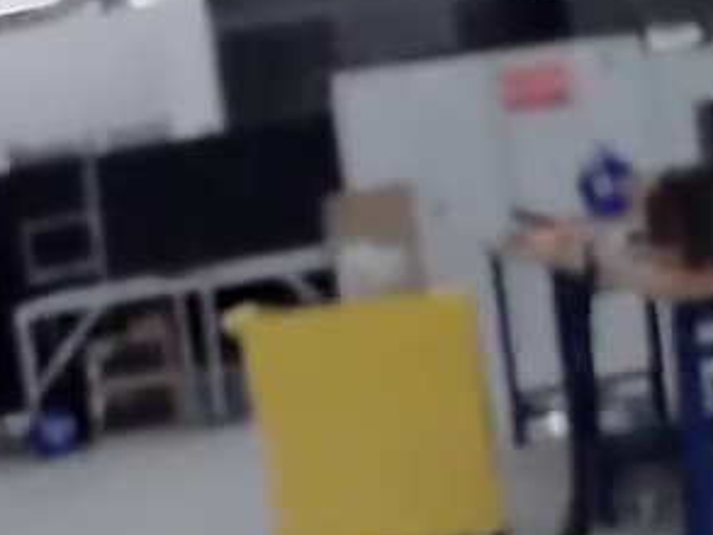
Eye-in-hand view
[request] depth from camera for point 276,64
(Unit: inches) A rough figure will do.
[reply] 253in.
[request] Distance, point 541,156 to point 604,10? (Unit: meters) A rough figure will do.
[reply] 0.79m.
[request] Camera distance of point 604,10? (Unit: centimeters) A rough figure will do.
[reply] 621cm.
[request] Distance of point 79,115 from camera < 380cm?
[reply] No.
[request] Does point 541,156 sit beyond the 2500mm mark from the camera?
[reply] Yes.
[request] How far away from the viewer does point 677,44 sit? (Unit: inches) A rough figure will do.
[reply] 242in.
